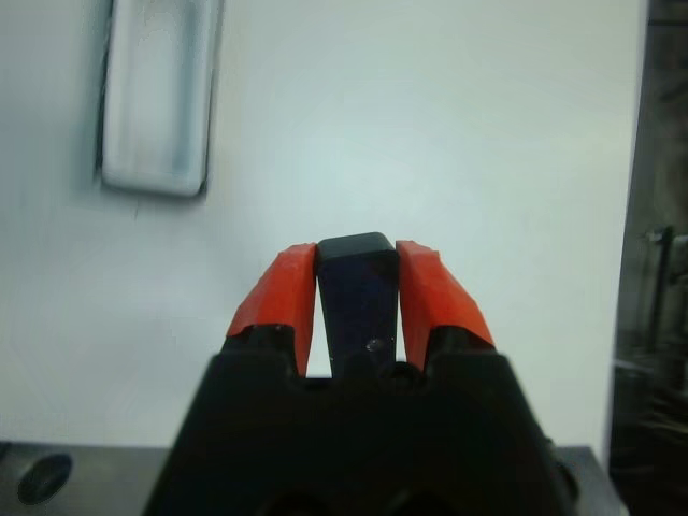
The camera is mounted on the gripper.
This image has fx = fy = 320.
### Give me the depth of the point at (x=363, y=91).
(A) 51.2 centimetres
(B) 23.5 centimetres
B

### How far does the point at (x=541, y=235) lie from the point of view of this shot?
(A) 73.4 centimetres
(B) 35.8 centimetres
B

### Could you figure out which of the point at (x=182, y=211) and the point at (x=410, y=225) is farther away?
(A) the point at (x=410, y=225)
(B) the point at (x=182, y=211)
A

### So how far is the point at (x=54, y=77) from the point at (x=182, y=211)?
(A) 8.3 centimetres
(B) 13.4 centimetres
A

